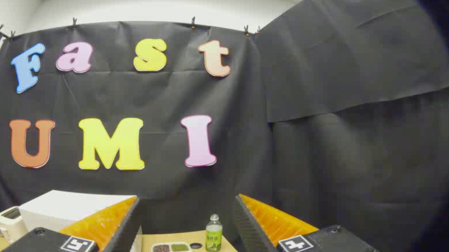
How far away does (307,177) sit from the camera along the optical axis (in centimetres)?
78.0

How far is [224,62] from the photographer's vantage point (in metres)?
1.081

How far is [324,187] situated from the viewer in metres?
0.688

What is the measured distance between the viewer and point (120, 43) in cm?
86.0

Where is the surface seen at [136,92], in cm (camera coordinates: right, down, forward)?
(-46.0, -20.4, 87.9)

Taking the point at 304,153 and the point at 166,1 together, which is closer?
the point at 304,153

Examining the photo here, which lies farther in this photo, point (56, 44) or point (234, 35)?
point (234, 35)

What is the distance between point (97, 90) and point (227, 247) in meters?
1.087

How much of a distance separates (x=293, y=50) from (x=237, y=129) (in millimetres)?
606

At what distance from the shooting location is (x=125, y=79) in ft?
2.831

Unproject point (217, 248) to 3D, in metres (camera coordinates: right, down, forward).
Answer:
(0.007, 0.537, 0.566)

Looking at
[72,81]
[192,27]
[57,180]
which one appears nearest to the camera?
[57,180]

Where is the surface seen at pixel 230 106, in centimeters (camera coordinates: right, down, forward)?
(3.9, -11.8, 102.4)

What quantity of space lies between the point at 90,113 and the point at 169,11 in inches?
43.14

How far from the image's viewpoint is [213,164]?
37.45 inches

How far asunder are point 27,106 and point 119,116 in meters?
0.581

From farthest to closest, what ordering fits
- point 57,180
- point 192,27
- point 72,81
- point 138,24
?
point 192,27
point 138,24
point 72,81
point 57,180

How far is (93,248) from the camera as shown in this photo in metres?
0.050

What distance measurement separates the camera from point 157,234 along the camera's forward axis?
0.691m

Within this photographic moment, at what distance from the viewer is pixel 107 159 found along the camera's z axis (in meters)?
0.769

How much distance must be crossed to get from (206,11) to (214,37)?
0.493m

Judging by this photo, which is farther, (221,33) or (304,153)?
(221,33)

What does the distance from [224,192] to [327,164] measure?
0.560 m
